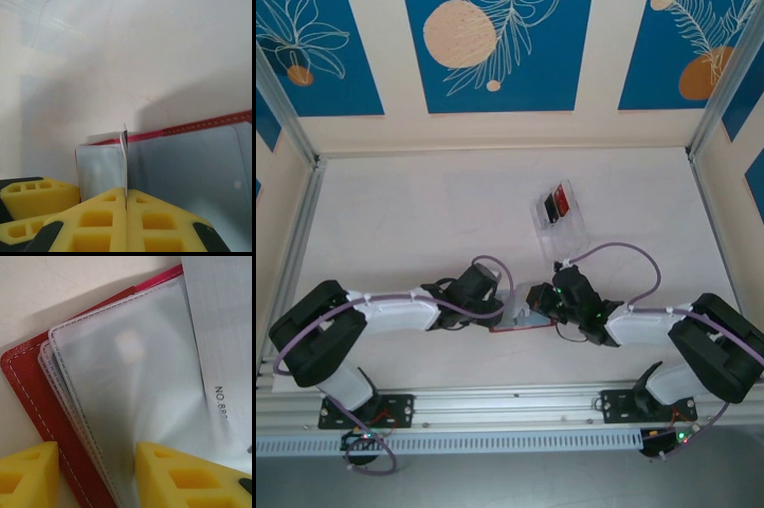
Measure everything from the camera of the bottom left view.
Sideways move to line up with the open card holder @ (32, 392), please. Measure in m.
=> 0.023 meters to the left
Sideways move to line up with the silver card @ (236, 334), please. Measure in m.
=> 0.049 meters to the right
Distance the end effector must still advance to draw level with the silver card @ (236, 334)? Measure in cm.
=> 1.5 centimeters
